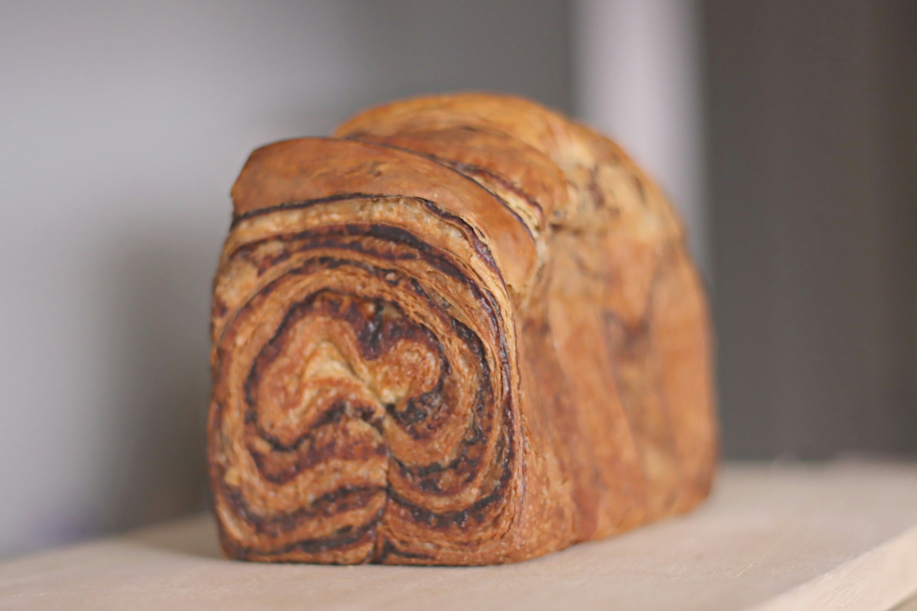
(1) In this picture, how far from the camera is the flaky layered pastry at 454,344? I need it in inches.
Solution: Roughly 20 in
